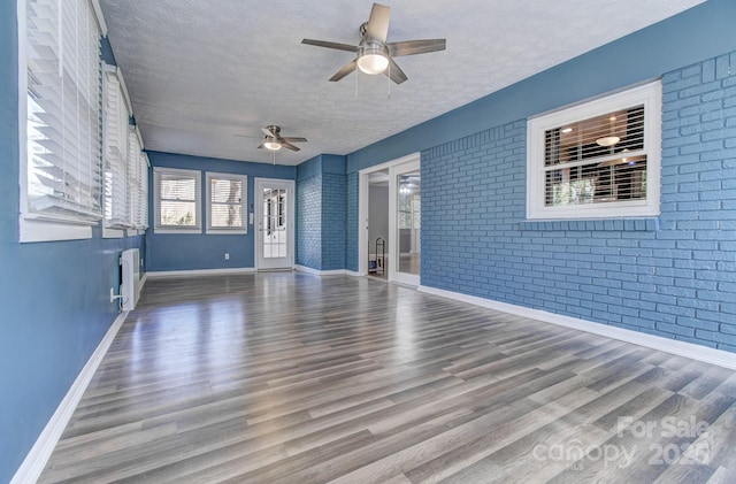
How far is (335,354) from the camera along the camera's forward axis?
268 centimetres

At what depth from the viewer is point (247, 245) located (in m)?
8.30

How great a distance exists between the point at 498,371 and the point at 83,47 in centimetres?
332

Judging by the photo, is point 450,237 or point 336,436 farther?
point 450,237

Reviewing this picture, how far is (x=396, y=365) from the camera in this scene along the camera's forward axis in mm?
2473

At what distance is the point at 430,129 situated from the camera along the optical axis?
17.4ft

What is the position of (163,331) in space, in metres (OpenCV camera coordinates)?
(-1.94, 0.85, 3.26)

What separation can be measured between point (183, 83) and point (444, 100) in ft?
10.4

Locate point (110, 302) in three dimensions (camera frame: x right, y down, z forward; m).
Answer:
(-2.33, 0.55, 3.11)

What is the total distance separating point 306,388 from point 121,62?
3.70 meters

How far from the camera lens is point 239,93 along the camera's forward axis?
4.26 metres

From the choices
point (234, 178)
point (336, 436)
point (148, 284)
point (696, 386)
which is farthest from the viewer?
point (234, 178)

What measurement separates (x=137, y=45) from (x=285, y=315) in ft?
9.85

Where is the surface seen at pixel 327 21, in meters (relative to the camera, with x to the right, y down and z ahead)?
(-0.34, -1.81, 2.82)

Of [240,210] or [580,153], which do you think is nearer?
[580,153]

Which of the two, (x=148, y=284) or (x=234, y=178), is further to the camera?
(x=234, y=178)

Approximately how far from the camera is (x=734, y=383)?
86.1 inches

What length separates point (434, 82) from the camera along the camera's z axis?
12.9 feet

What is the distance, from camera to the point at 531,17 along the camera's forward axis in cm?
279

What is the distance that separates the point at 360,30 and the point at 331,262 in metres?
5.44

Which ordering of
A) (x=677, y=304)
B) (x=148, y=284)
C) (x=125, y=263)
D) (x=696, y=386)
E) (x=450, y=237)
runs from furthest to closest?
(x=148, y=284)
(x=450, y=237)
(x=125, y=263)
(x=677, y=304)
(x=696, y=386)

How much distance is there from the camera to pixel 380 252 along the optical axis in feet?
33.3

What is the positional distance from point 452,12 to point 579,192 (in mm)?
2155
